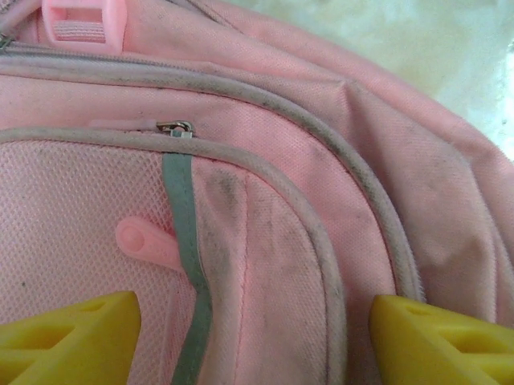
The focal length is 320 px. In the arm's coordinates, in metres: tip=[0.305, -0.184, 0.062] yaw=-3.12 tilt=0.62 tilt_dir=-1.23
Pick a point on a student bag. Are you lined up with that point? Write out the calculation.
Student bag: pixel (273, 241)
Spot straight below the gripper: (254, 310)
Offset right in the image ≈ 0.006 m
Offset up in the image ≈ 0.020 m
Image right, in the arm's axes = (cos(yaw), sin(yaw)) = (cos(-3.12), sin(-3.12)) = (-1.000, -0.022)
Image up, in the arm's axes = (-sin(yaw), cos(yaw)) = (0.022, -1.000)
Move = offset right · image right + offset up · image up = 0.006 · (-1.000, -0.022) + 0.020 · (0.022, -1.000) = (-0.006, -0.020) m
Target = tip + move = (0.305, -0.184) + (-0.006, -0.020) = (0.299, -0.204) m
Length of the move = √((-0.006)² + (-0.020)²) = 0.021 m
Lined up (within 0.02 m)? 0.021 ≥ 0.02, so no
